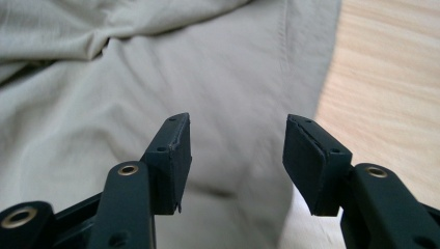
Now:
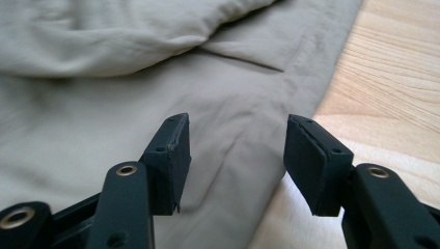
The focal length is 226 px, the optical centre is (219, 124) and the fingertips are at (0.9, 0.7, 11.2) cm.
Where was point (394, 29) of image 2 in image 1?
[371, 67]
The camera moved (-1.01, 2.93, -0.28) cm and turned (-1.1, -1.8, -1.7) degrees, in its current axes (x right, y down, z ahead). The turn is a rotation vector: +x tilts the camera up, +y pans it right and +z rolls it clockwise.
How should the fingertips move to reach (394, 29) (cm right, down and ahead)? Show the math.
In image 1: (371, 67)
Lens distortion: small
Without the rotation = (371, 67) rotated by (1.1, 1.8, 1.7) degrees = (384, 66)
Parallax in y = 66 - 29 = 37 px
Pixels from centre = 66 - 124 = -58 px
Depth = (focal length * move down - pixels from centre * move ahead) / parallax = (226 * 2.93 - (-58) * (-0.28)) / 37 = (662.18 - 16.24) / 37 = 645.94 / 37 = 17.5 cm
Right of the camera ~ 13.7 cm
Down from the camera ~ -7.4 cm
Offset = (right, down, depth) - fingertips = (13.7, -7.4, 17.5) - (0.9, 0.7, 11.2) = (12.8, -8.1, 6.3) cm
Between the fingers? no
